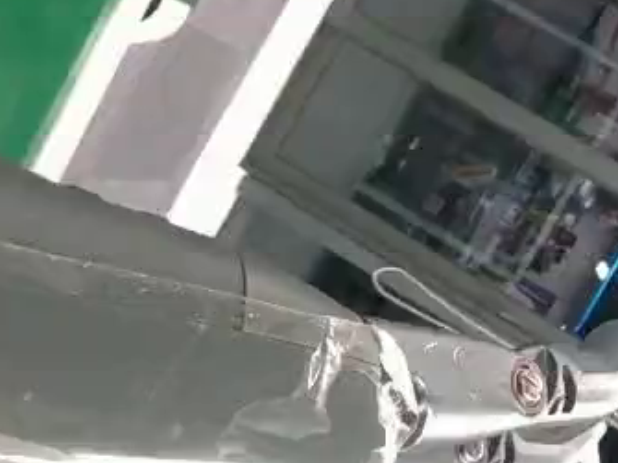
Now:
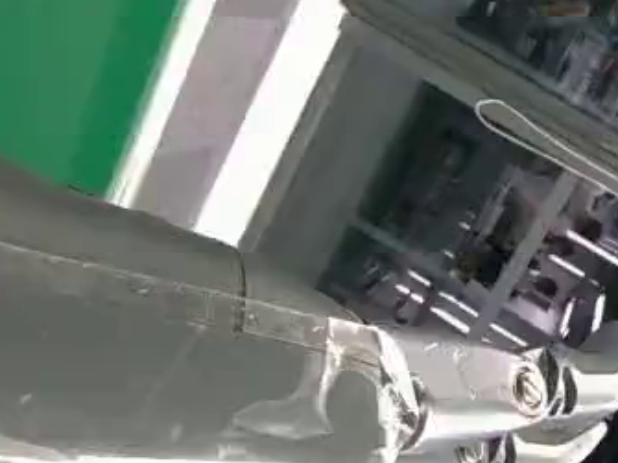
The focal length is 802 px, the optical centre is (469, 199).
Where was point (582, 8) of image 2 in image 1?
[489, 170]
